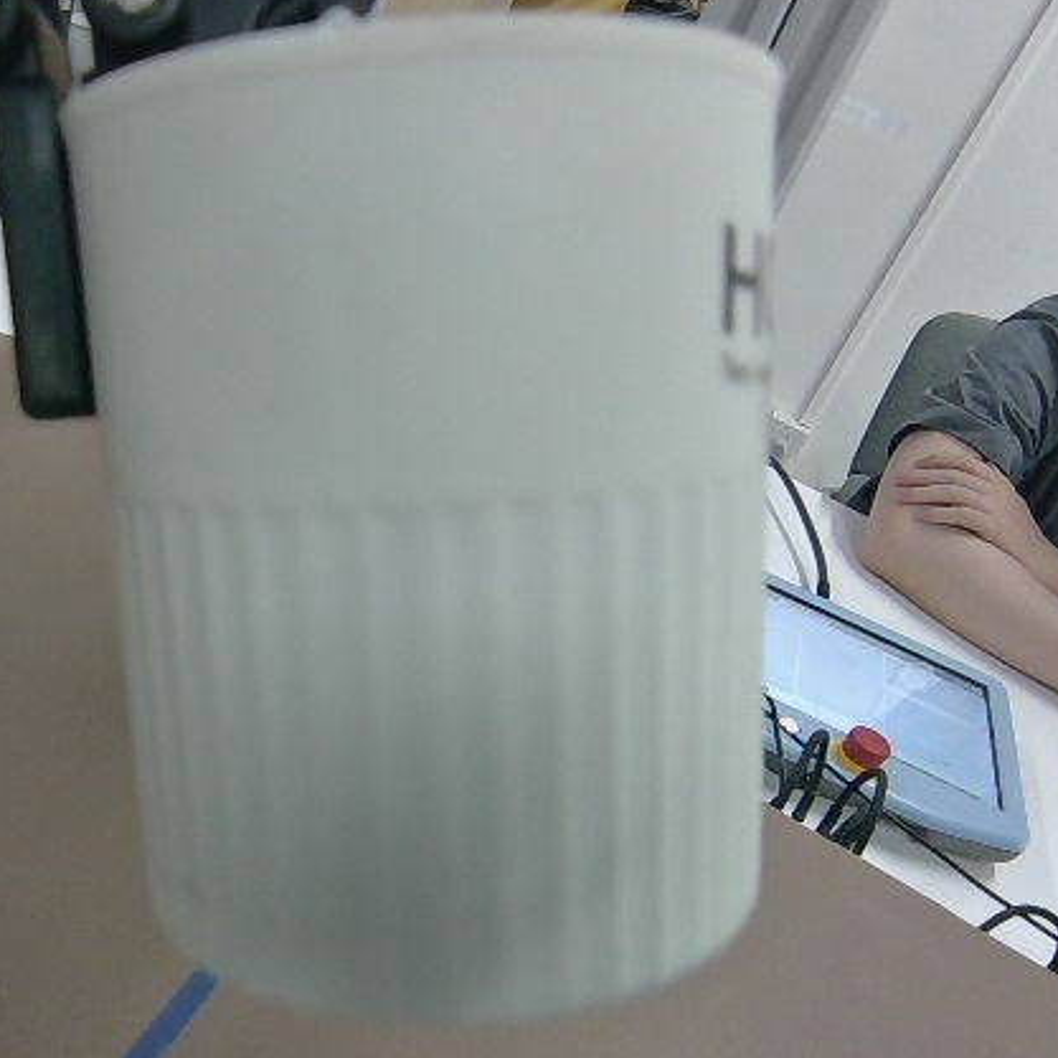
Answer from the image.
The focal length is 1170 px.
Question: For a 4 cm opening, is the cup narrow enough?
Answer: No

